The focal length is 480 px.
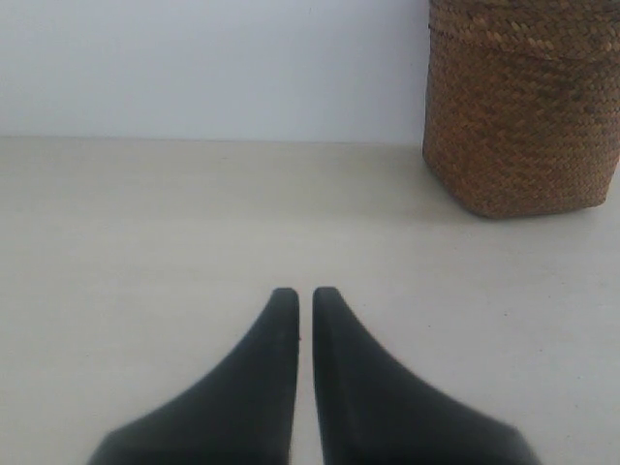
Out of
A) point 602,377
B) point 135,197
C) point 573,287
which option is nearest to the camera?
point 602,377

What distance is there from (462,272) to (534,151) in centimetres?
14.1

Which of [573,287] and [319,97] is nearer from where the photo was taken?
[573,287]

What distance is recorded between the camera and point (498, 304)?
0.402m

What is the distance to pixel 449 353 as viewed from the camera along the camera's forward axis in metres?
0.355

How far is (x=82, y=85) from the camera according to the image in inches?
25.53

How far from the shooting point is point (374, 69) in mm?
638

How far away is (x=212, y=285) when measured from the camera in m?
0.415

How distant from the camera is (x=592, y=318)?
39.1 cm

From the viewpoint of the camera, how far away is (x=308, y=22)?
0.607 metres

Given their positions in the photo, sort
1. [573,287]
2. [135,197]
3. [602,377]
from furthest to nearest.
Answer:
[135,197]
[573,287]
[602,377]

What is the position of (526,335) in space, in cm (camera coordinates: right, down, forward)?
(16.9, 9.6, 37.2)

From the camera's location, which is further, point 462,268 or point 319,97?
point 319,97

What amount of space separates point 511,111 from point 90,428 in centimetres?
42.6

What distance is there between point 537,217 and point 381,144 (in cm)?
24.2

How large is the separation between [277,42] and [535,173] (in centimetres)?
35.1

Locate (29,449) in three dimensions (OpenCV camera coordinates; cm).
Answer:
(-16.5, 14.1, 28.5)

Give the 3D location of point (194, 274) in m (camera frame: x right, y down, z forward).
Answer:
(-0.102, 0.057, 0.427)

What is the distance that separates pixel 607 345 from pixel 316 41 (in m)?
0.463

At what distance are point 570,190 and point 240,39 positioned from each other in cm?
42.7

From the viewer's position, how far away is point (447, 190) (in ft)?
1.877

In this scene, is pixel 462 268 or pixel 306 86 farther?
pixel 306 86

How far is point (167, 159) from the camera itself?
628mm
